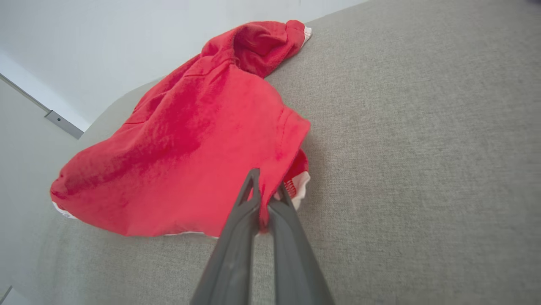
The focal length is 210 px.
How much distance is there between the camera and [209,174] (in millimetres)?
182

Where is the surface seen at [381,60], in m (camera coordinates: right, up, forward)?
(0.105, 0.104, 0.197)

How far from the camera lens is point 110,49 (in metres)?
0.635

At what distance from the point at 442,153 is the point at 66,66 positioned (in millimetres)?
1081

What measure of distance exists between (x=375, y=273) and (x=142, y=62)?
0.820 meters

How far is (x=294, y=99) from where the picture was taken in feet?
0.683

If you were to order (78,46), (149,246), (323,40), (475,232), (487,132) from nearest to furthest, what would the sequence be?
(475,232) < (487,132) < (149,246) < (323,40) < (78,46)

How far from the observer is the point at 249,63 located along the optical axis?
24.7 centimetres

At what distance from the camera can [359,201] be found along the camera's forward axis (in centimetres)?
13.1

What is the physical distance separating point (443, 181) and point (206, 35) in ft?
2.106

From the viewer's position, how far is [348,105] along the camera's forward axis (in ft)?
0.580

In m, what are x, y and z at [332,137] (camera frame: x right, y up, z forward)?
(0.048, 0.025, 0.164)

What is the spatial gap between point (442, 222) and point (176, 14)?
0.695 m

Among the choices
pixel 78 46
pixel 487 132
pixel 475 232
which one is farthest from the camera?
pixel 78 46

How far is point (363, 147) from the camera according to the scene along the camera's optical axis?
0.149 metres

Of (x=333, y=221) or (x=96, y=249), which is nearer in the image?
(x=333, y=221)

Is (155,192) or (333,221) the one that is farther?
(155,192)

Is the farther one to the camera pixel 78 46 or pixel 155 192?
pixel 78 46

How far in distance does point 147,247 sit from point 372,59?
27.0 centimetres

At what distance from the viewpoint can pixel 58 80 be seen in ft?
2.494

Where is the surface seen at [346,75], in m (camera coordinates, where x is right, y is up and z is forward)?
(0.074, 0.091, 0.202)

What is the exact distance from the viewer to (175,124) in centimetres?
20.4

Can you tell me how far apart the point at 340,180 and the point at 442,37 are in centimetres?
17.6
